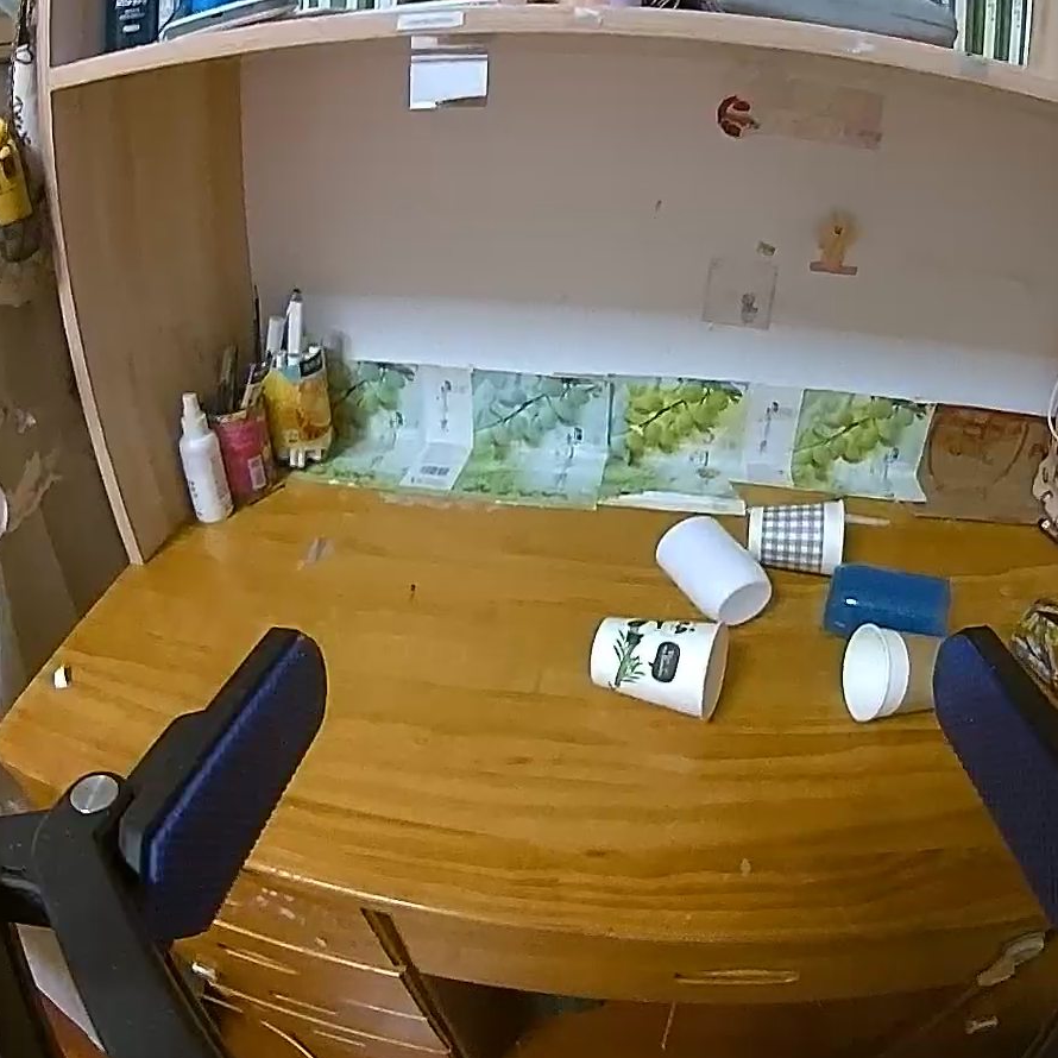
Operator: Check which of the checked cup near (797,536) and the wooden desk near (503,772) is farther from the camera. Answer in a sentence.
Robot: Given the checked cup near (797,536) and the wooden desk near (503,772), the farther one from the lens is the checked cup.
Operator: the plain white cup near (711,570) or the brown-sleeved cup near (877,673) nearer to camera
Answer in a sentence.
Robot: In the depth comparison of the plain white cup near (711,570) and the brown-sleeved cup near (877,673), the closer one is the brown-sleeved cup.
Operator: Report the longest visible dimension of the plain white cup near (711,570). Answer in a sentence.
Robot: In the real world, the longest dimension of the plain white cup near (711,570) is about 10.4 centimetres.
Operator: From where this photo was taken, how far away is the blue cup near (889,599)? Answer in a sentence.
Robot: The depth at the blue cup near (889,599) is 53.8 centimetres.
